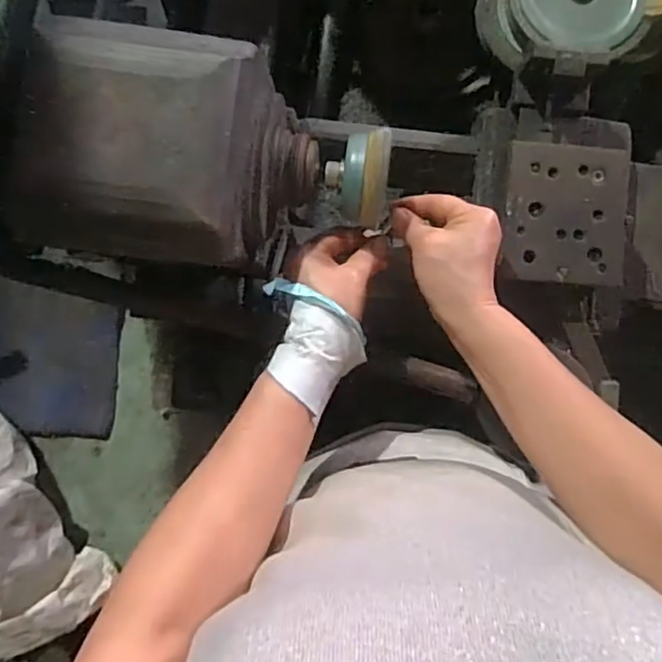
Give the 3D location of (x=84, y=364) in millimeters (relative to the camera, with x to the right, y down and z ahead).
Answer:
(-537, 58, 1392)

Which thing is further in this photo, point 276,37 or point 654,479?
point 276,37

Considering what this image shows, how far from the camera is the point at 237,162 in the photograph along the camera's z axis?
0.367m

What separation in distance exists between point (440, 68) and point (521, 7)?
0.155 metres

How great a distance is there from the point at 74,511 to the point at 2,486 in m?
0.210

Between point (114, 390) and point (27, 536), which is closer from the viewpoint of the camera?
point (27, 536)

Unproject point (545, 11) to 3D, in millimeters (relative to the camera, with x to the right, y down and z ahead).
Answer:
(226, -337, 561)

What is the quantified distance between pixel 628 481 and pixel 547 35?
45.6cm

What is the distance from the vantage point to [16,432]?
1341 mm

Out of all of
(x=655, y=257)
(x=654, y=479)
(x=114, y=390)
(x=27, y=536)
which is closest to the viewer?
(x=654, y=479)

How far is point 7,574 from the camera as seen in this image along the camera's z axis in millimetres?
1224

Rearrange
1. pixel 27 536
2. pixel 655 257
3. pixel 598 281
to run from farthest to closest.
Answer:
pixel 27 536
pixel 655 257
pixel 598 281

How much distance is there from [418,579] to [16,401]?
1.362m

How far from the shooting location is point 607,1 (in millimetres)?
565

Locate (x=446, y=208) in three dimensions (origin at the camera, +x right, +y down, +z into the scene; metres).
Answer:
(0.085, -0.091, 0.416)

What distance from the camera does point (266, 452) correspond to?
39.3 centimetres

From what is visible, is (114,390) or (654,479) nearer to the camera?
(654,479)

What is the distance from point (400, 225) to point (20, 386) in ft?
4.033

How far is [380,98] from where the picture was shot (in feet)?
2.336

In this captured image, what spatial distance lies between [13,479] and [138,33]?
3.706 feet

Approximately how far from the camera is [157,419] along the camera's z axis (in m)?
1.365

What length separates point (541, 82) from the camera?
17.80 inches

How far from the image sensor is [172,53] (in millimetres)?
349
